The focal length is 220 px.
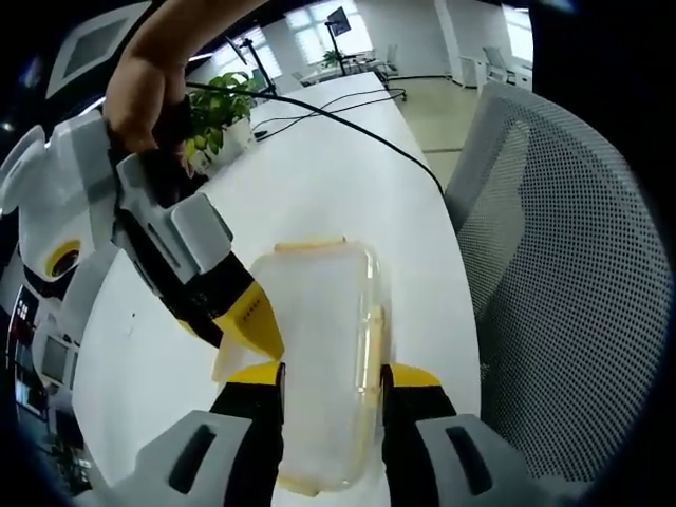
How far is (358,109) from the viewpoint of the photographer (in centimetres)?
58.5

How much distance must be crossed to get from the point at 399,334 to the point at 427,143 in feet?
7.259

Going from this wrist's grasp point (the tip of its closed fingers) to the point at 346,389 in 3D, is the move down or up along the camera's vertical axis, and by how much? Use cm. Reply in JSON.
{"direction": "down", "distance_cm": 5.9}

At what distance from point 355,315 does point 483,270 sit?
6.14 inches

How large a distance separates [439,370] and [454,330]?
3.8 cm

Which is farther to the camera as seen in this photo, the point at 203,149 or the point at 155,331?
the point at 203,149

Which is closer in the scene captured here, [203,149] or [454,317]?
[454,317]

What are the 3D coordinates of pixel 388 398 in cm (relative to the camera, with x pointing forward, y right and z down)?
(8.3, 2.4, 6.1)

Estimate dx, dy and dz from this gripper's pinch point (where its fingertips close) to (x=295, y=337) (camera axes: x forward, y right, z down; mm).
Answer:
(88, -37, 26)

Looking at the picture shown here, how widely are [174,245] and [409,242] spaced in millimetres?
224

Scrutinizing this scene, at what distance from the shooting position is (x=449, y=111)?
222.2 cm

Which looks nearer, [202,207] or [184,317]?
[202,207]

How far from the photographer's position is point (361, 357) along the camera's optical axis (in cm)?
18.3

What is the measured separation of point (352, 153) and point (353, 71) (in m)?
2.722

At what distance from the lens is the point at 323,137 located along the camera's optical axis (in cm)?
49.4

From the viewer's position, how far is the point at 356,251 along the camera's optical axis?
0.833 ft

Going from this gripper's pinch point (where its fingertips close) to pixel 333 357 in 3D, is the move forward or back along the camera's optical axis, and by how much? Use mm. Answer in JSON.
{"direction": "forward", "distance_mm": 65}

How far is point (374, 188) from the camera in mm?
314

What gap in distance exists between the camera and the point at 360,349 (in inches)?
7.38

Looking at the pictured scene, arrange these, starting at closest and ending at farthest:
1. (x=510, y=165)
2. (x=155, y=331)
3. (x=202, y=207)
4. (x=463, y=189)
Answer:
(x=202, y=207), (x=510, y=165), (x=463, y=189), (x=155, y=331)

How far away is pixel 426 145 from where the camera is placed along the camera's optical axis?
181.7 centimetres

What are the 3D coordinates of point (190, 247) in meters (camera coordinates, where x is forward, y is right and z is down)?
(0.070, -0.053, -0.005)

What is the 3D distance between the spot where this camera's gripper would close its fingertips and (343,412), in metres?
0.084

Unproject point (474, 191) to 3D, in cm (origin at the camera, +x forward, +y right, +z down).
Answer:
(21.8, 16.6, -8.2)

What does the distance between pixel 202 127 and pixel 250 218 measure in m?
0.430

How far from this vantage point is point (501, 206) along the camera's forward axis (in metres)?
0.181

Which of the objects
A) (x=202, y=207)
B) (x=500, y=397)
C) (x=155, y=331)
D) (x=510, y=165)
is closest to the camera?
(x=202, y=207)
